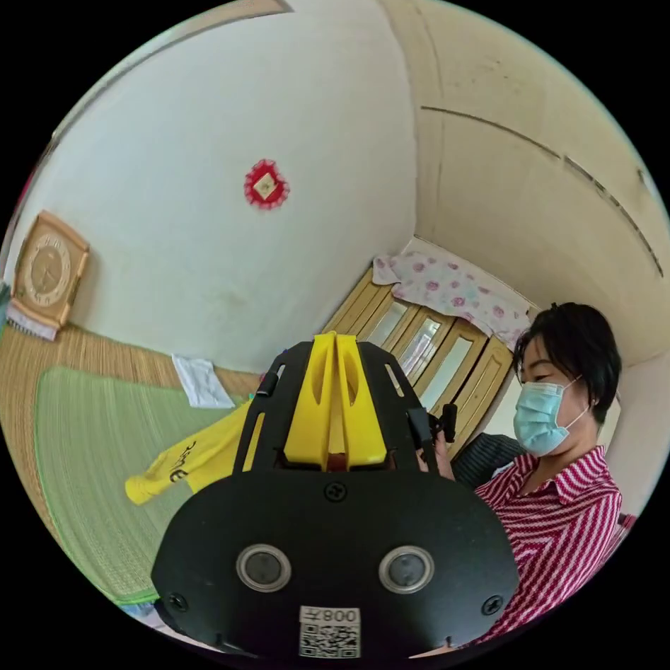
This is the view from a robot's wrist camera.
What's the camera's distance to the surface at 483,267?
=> 275.5 cm.
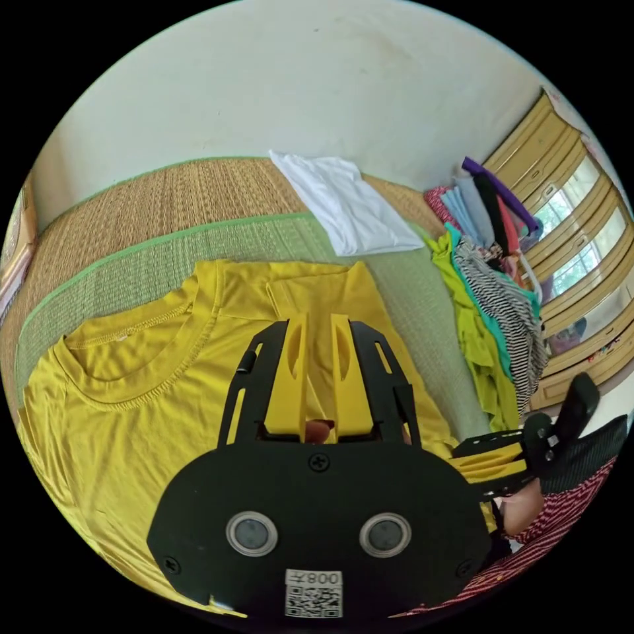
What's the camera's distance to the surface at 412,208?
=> 59.2 cm.
